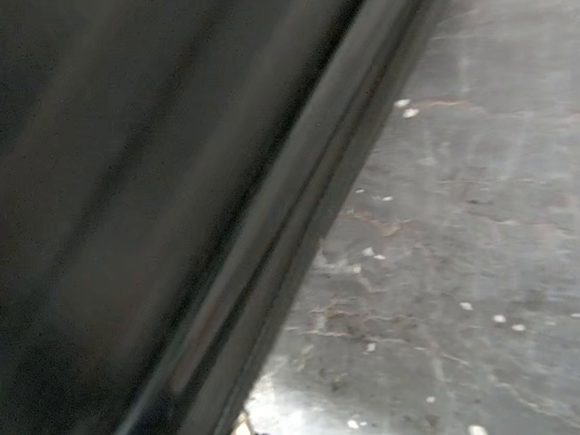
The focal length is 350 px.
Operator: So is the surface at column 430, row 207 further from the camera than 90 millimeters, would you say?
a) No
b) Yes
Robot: b
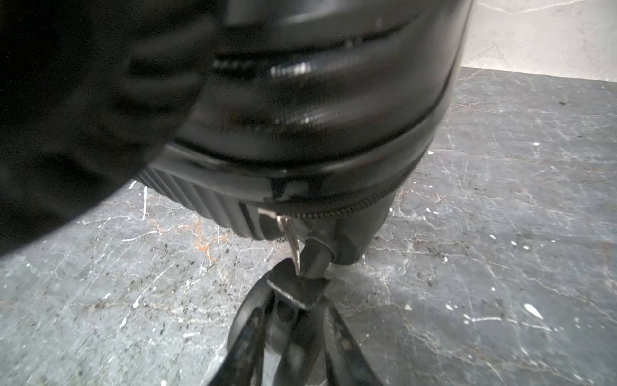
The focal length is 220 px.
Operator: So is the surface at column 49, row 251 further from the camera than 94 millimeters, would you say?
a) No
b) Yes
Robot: b
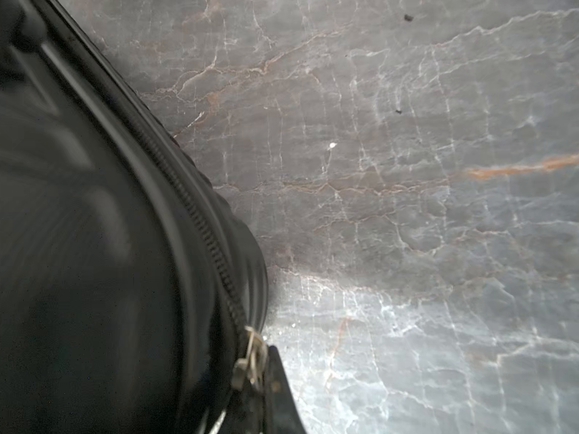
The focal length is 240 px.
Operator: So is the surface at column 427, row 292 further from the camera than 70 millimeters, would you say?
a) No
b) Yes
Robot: b
